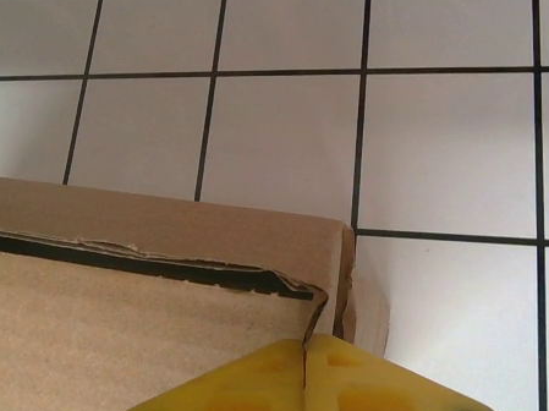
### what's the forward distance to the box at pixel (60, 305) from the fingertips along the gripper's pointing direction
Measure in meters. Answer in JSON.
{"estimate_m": 0.022}

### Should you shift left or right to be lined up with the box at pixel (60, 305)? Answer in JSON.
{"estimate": "left"}

